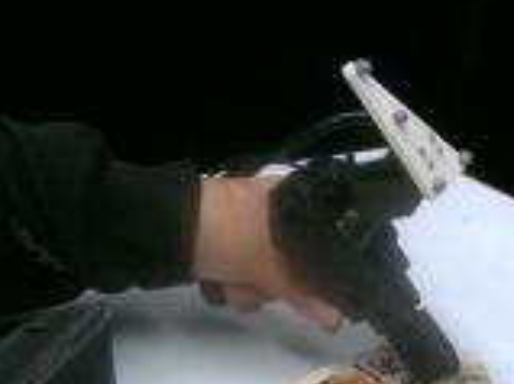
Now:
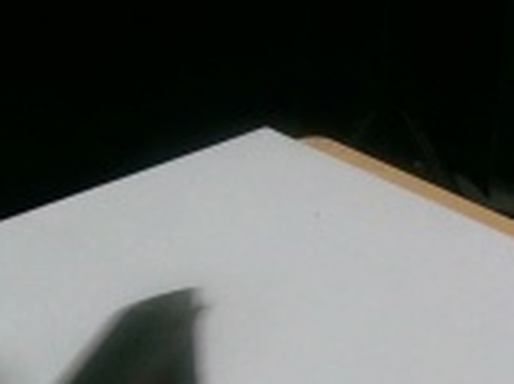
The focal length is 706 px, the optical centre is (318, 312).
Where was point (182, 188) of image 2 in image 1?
hidden
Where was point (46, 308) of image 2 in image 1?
hidden
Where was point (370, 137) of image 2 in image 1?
hidden
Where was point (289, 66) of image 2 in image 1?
hidden
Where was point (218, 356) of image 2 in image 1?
hidden
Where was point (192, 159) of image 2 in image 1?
hidden
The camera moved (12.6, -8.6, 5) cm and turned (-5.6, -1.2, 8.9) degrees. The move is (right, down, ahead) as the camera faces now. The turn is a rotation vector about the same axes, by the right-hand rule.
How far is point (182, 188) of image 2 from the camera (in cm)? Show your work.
In image 1: hidden, so can't triangulate
Depth by eye ≈ 62.3 cm
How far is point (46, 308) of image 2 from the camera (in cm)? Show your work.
In image 1: hidden, so can't triangulate
Depth by eye ≈ 48.6 cm
